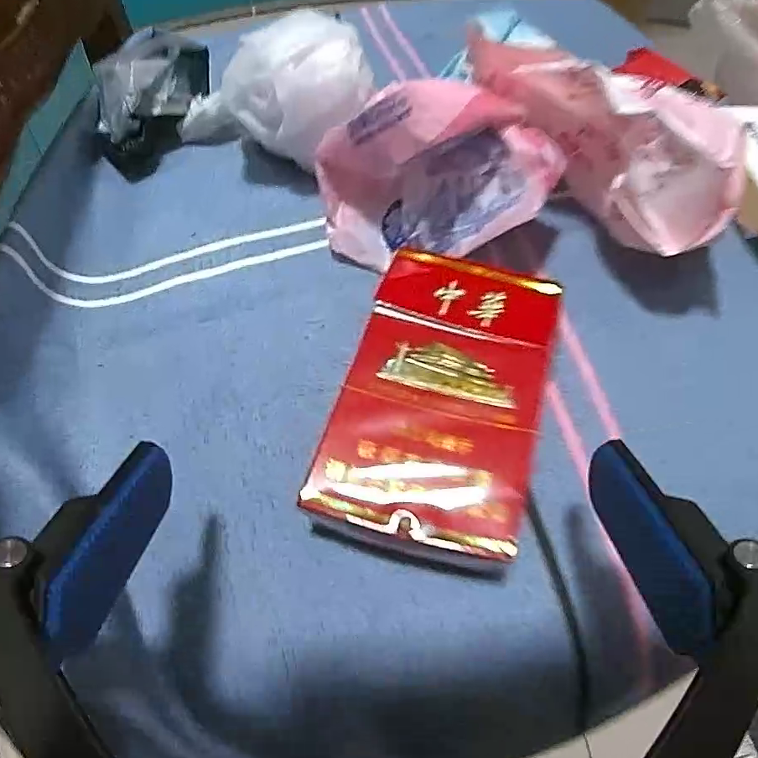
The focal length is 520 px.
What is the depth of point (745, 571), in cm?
5.7
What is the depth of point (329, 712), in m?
0.103
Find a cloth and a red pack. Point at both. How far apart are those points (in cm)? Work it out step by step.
Cloth: pixel (274, 661), depth ≈ 11.1 cm
Red pack: pixel (423, 460), depth ≈ 12.5 cm
Offset across the image ≈ 6.8 cm
Depth offset = 12.5 - 11.1 = 1.4 cm
Total distance = √(offset across the image² + depth offset²) = √(6.8² + 1.4²) = 6.9 cm
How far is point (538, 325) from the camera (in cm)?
14.8
